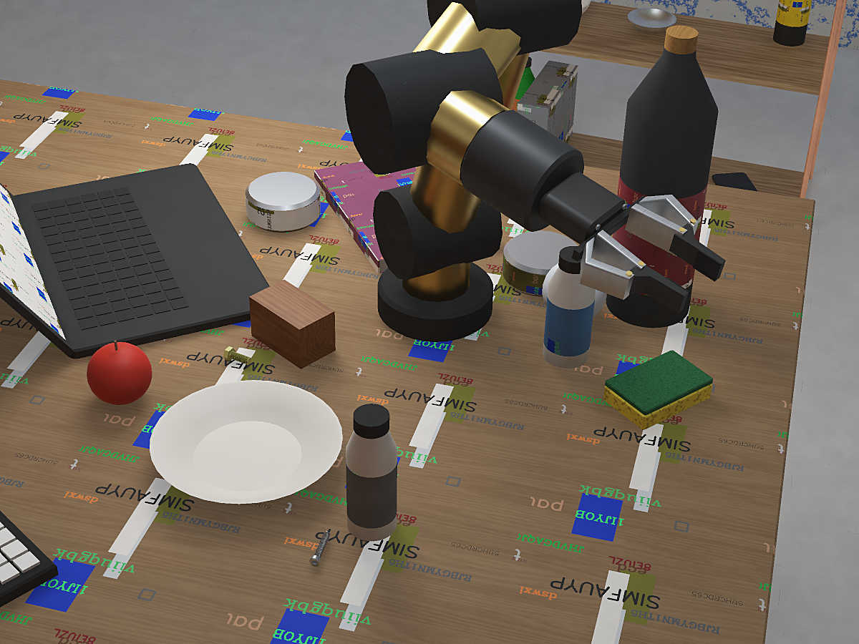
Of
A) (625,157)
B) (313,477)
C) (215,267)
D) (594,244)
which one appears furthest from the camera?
(215,267)

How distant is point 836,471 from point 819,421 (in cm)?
12.1

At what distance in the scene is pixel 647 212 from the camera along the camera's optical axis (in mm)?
1122

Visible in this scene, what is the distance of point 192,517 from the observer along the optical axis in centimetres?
128.0

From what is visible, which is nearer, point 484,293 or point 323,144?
point 484,293

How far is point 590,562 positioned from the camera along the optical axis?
1.245 meters

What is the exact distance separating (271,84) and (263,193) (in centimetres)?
171.8

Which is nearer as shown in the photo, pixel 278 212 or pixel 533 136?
pixel 533 136

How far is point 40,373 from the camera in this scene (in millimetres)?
1442

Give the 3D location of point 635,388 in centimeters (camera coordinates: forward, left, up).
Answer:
(140.1, -19.6, -6.3)

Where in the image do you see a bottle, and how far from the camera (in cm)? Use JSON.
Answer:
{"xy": [371, 475], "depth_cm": 121.7}

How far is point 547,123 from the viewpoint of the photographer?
2892 millimetres

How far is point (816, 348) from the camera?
253.8cm

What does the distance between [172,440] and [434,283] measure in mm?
315

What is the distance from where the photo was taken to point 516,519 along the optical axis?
1285mm

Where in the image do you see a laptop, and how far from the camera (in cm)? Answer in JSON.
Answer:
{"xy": [124, 260], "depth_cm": 158.6}

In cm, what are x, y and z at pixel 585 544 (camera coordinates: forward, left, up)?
(126.2, -13.4, -19.1)

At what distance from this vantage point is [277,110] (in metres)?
3.224

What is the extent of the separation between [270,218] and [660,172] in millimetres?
463
